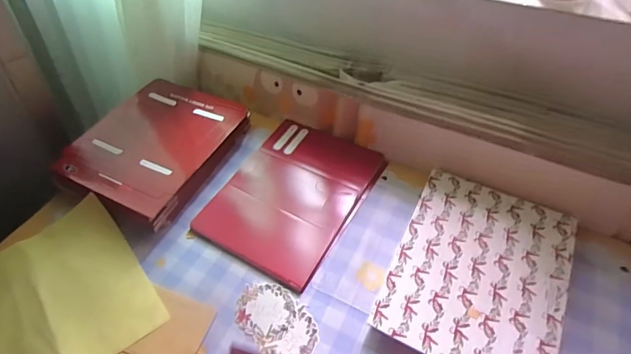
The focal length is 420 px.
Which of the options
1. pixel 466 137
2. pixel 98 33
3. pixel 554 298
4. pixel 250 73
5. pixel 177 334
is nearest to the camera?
pixel 177 334

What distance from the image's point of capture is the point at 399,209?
616mm

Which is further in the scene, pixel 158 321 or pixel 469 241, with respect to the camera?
pixel 469 241

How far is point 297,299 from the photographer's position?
518mm

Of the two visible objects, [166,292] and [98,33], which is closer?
[166,292]

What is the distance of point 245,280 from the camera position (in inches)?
20.94

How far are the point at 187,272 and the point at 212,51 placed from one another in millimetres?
382

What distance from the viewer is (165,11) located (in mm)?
649

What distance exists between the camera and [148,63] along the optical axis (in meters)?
0.757

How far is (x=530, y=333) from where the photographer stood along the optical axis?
1.623 ft

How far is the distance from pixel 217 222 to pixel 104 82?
0.540 metres

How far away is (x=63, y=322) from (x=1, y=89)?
40.9cm

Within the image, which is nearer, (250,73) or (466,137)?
(466,137)

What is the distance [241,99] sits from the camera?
761 millimetres

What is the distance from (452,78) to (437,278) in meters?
0.302

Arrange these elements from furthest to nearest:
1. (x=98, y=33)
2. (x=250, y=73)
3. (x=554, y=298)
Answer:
(x=98, y=33) > (x=250, y=73) > (x=554, y=298)

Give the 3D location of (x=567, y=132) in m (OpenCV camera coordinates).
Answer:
(0.305, -0.057, 0.579)

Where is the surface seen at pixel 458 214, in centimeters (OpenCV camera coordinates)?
(18.1, 4.7, 59.8)

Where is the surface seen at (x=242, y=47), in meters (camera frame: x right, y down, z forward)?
(-0.126, -0.219, 0.694)

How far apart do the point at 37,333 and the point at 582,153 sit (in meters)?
0.670

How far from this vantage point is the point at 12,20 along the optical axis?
53.8cm

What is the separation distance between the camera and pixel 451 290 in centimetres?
52.1

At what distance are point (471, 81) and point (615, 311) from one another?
1.078 ft
